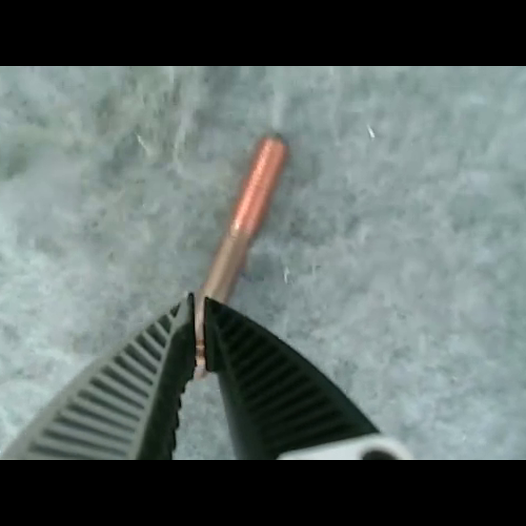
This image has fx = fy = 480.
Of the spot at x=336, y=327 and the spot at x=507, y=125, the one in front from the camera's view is the spot at x=507, y=125.
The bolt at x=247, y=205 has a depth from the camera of 0.127 m.
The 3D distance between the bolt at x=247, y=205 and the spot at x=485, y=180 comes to 0.064 m.
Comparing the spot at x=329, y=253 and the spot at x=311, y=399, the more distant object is the spot at x=329, y=253.
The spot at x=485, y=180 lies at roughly 0.130 m from the camera.
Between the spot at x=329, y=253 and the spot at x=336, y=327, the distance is 0.024 m.
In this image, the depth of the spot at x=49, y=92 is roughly 0.116 m.
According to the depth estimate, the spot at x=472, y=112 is 0.123 m from the camera.
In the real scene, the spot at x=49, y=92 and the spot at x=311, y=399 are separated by 0.095 m, point to point.
